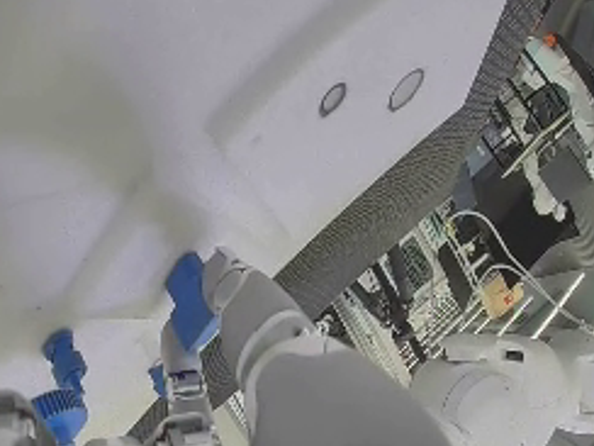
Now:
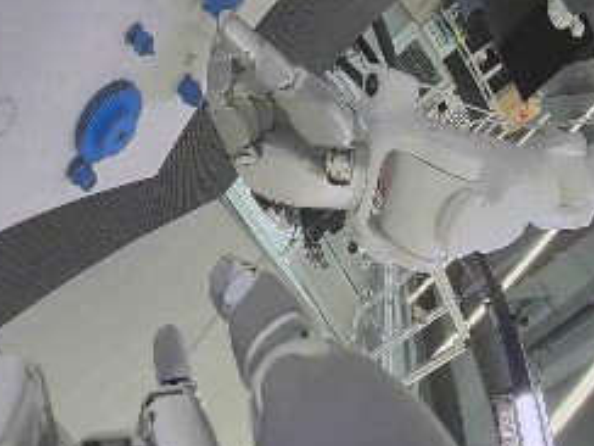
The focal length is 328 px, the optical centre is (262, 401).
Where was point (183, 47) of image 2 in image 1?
[152, 334]
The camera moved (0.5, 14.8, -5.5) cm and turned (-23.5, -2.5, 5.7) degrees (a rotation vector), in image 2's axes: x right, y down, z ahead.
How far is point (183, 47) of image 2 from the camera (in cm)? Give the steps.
Match in image 1: (152, 334)
Lens distortion: too large to triangulate
Depth: about 21.7 cm
